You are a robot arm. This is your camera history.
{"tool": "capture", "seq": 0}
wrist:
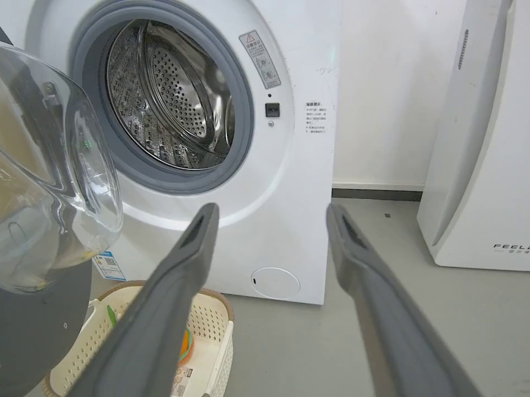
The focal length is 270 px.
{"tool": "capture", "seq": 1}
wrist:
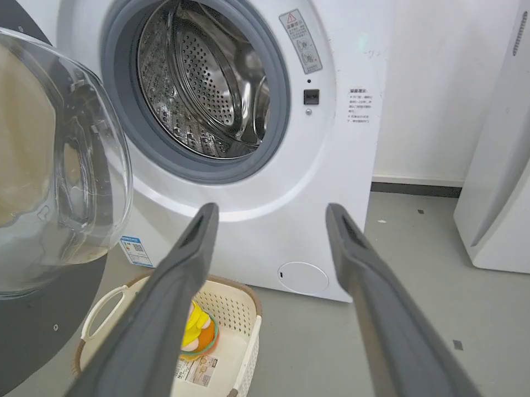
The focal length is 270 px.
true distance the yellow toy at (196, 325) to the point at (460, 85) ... 35.4 in
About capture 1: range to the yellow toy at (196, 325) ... 20.2 in
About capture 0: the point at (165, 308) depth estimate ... 2.7 in
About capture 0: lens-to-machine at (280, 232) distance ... 21.0 in
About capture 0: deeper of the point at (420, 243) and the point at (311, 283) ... the point at (420, 243)
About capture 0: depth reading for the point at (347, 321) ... 24.8 in
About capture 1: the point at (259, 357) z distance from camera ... 22.1 in
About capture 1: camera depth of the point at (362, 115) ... 14.5 in
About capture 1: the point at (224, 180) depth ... 20.6 in
